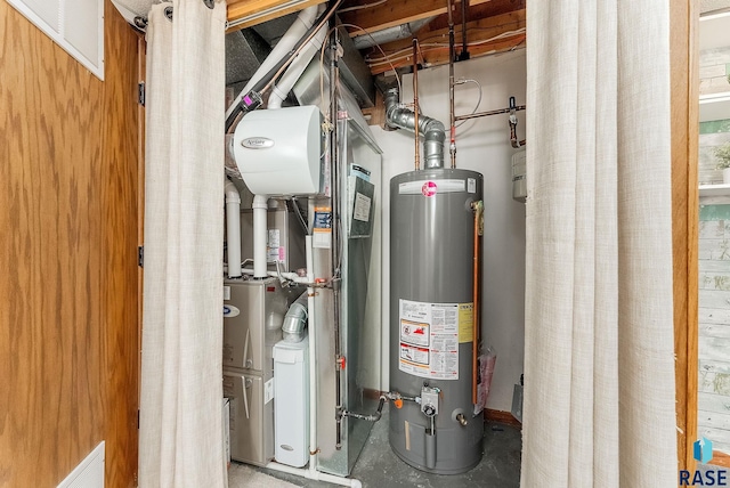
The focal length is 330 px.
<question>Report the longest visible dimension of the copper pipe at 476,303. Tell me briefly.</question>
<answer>I make the copper pipe at 476,303 about 0.98 m.</answer>
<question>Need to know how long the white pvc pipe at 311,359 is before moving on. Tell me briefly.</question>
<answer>Maybe 1.13 m.</answer>
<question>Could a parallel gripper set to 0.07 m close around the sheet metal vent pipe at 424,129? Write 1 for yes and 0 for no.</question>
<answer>0</answer>
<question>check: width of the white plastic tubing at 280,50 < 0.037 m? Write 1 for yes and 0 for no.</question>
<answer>0</answer>
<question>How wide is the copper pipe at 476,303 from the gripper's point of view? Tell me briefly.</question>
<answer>Looks like 0.02 m.</answer>
